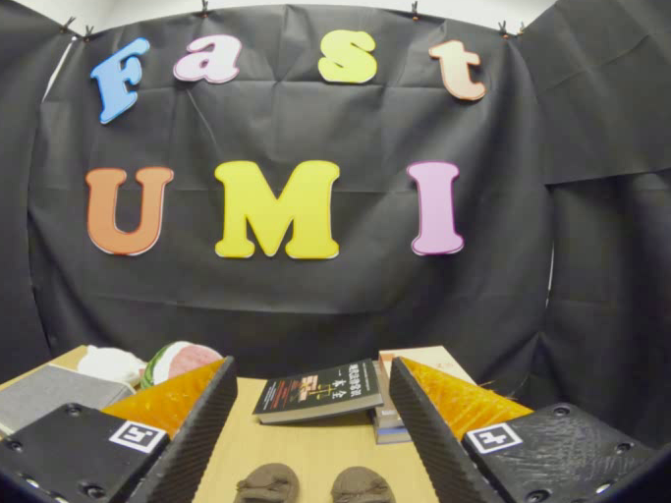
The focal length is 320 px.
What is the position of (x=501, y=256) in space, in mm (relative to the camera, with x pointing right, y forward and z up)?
(534, 923, -32)

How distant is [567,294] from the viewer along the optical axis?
81.9 centimetres

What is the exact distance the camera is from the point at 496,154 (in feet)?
2.976

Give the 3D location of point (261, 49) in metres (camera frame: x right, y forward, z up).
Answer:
(-0.245, 0.827, 0.764)

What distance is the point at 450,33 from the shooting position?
0.862 m

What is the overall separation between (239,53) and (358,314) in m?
1.041

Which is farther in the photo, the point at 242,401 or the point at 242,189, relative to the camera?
the point at 242,189

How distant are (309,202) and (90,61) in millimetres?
1202

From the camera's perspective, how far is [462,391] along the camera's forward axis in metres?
0.111

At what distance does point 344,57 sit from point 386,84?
17.9 cm

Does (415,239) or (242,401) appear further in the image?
(415,239)

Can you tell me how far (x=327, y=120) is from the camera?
0.863 metres

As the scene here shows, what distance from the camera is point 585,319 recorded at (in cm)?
71.8

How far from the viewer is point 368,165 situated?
89.0 cm

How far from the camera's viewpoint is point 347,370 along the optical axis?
0.654 metres

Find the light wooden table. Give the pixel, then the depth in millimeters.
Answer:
(318,450), 476 millimeters

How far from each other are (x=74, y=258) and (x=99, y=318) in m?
0.251

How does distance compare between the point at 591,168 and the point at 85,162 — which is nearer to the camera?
the point at 591,168
